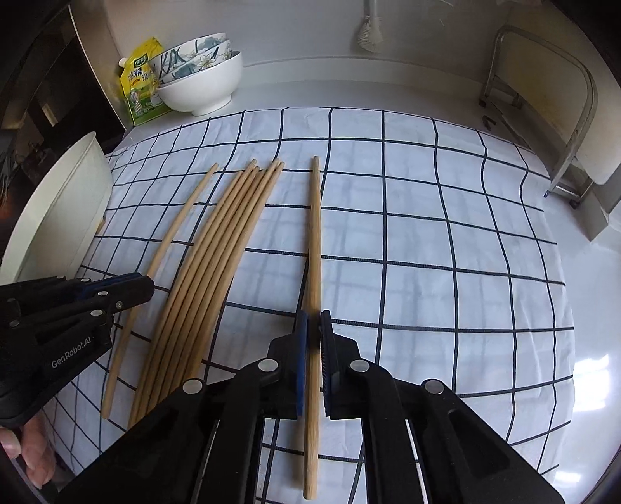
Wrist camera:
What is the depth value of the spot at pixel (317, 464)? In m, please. I'd say 0.090 m.
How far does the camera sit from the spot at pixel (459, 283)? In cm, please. Around 12.8 cm.
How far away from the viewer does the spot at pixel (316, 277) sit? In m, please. Looks like 0.138 m.
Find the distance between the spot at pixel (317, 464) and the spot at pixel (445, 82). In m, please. About 0.464 m, straight-line.
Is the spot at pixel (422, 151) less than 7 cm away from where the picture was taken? nope
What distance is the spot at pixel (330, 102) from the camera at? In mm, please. I'd estimate 252 mm.
